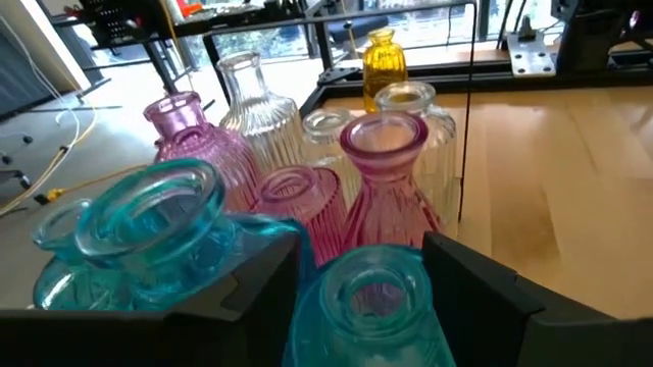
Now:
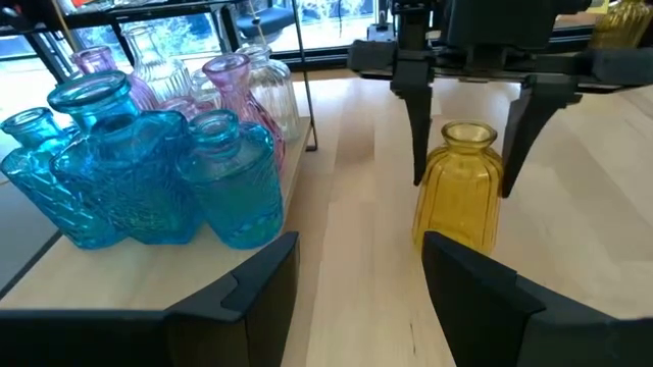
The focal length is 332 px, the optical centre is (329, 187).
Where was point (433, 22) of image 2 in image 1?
[626, 31]
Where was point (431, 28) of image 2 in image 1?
[621, 38]
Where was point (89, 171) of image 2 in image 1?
hidden
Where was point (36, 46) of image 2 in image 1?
[150, 53]
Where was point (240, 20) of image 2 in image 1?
[331, 25]
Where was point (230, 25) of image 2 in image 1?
[321, 32]
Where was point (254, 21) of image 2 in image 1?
[346, 26]
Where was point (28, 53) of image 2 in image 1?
[145, 58]
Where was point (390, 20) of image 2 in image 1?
[535, 27]
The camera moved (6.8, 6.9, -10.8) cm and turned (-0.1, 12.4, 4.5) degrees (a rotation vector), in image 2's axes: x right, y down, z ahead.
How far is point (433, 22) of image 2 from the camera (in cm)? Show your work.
In image 1: (626, 31)
Lens distortion: small
With the camera's turn undone = (626, 31) rotated by (0.1, -12.4, -4.5) degrees = (506, 35)
Shift in x = 506 - 433 = 73 px
Pixels from centre = 506 - 329 = 177 px
Depth = (focal length · move right - pixels from centre · move ahead) / shift = (332 · 6.8 - 177 · (-10.8)) / 73 = (2257.6 - (-1911.6)) / 73 = 4169.2 / 73 = 57.1 cm
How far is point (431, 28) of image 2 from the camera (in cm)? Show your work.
In image 1: (621, 38)
Lens distortion: small
With the camera's turn undone = (621, 38) rotated by (0.1, -12.4, -4.5) degrees = (503, 41)
Shift in x = 503 - 431 = 72 px
Pixels from centre = 503 - 329 = 174 px
Depth = (focal length · move right - pixels from centre · move ahead) / shift = (332 · 6.8 - 174 · (-10.8)) / 72 = (2257.6 - (-1879.2)) / 72 = 4136.8 / 72 = 57.5 cm
